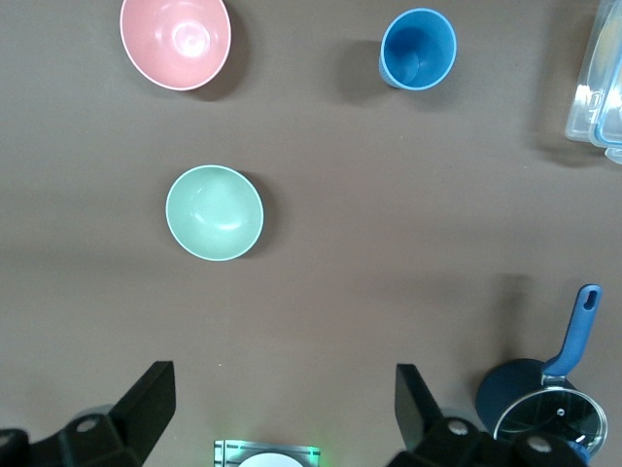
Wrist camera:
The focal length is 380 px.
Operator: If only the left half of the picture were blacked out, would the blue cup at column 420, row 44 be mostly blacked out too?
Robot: no
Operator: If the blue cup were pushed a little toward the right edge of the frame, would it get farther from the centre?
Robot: yes
